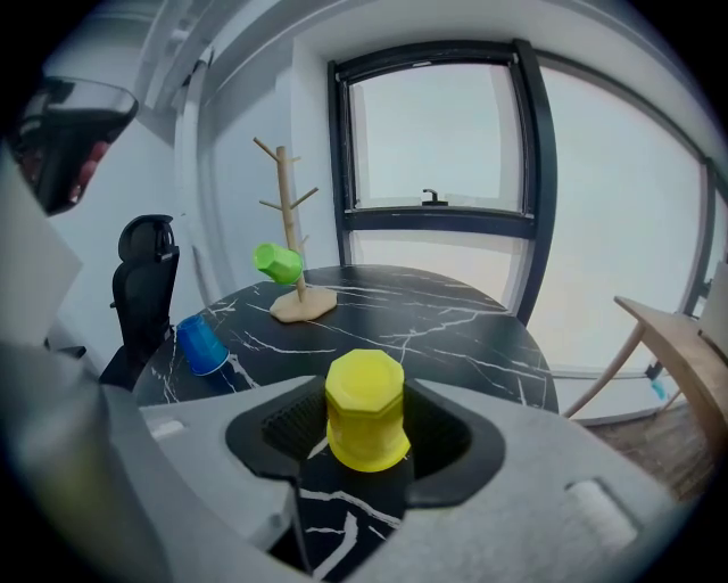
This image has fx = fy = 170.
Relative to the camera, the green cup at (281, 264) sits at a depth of 11 in.
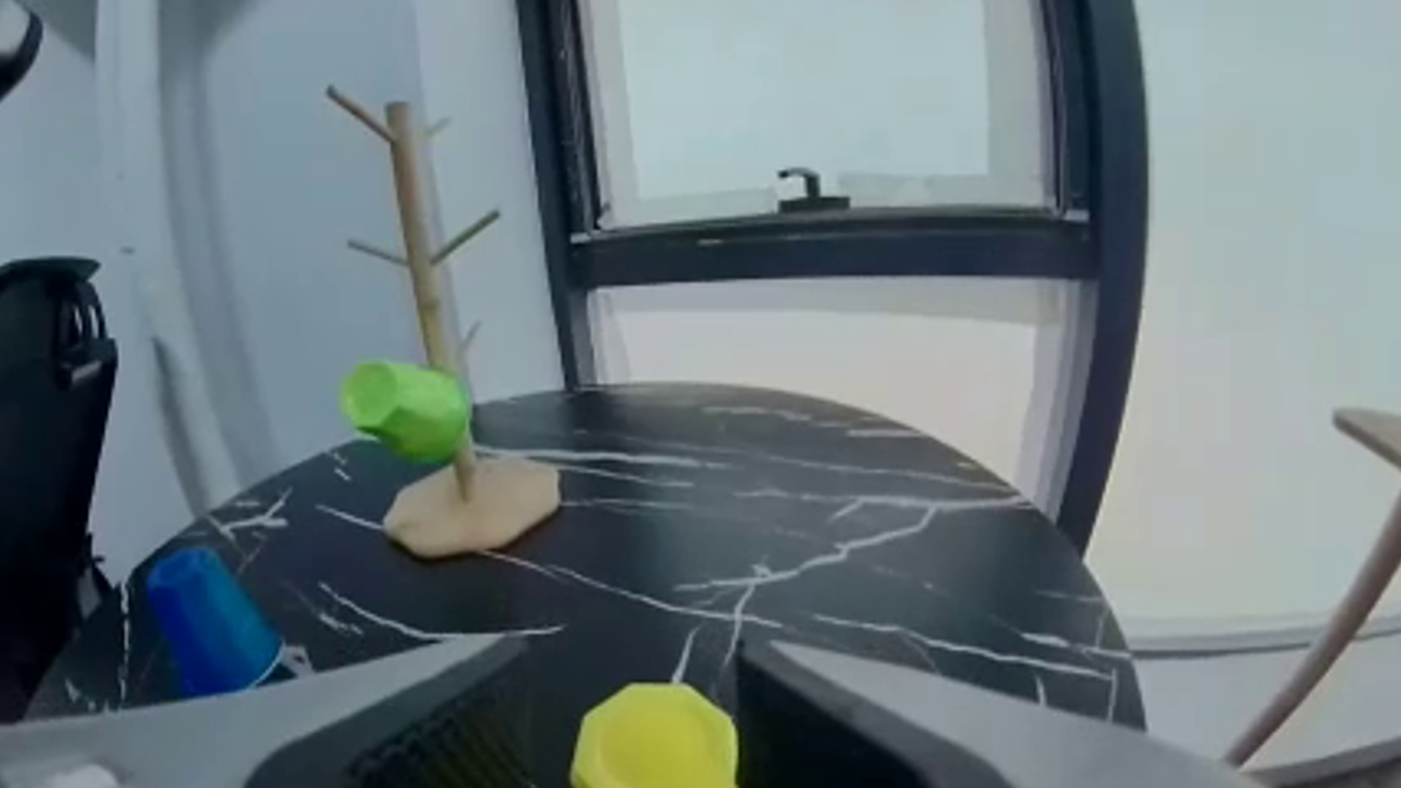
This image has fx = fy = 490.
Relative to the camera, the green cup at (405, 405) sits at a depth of 12 in.
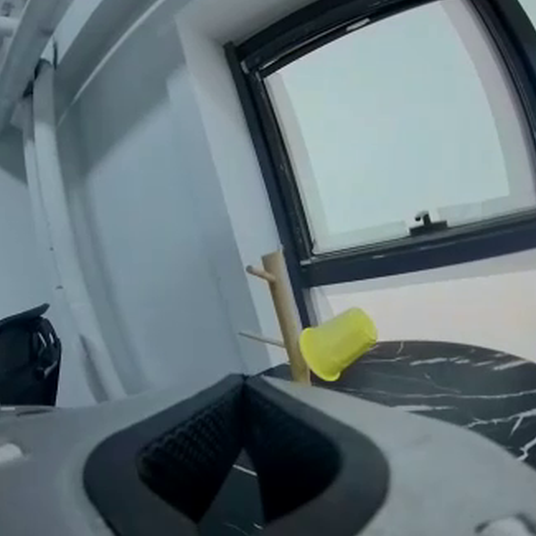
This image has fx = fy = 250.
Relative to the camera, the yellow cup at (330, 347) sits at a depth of 11 in.
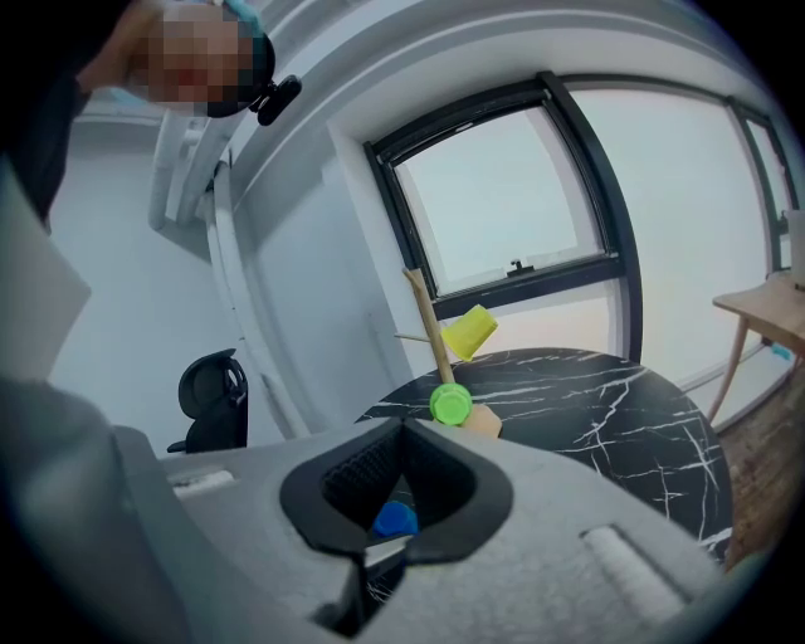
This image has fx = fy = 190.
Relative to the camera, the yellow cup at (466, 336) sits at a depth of 12 in.
